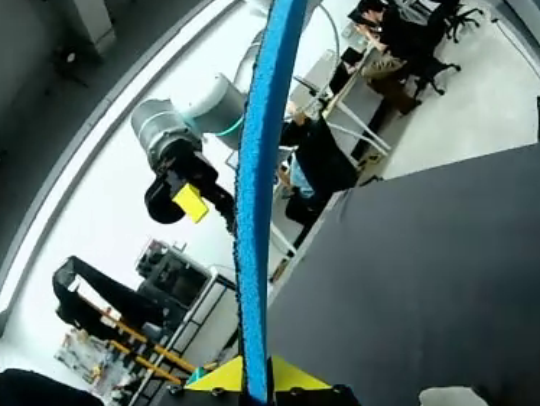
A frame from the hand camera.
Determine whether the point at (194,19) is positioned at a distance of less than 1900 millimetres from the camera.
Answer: No
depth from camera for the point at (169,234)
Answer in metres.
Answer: 2.969 metres
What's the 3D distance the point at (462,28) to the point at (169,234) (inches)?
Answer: 178.8 inches
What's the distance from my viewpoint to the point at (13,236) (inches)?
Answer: 89.9 inches
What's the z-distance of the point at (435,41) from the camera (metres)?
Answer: 3.296 metres
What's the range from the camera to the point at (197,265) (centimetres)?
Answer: 263.6 centimetres
